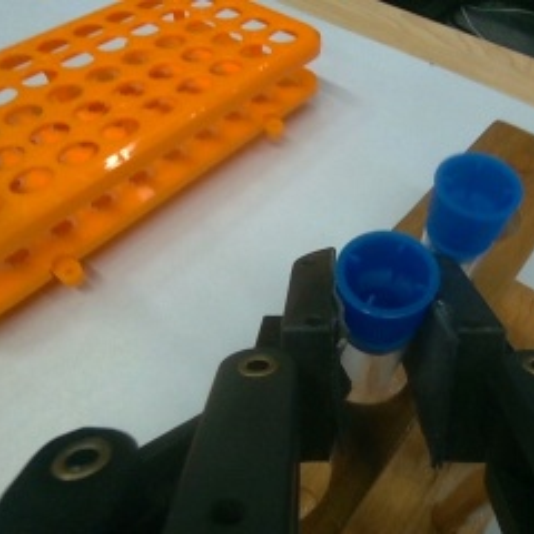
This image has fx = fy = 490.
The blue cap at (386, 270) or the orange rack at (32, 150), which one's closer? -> the blue cap
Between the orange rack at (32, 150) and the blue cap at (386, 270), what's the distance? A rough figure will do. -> 19 cm
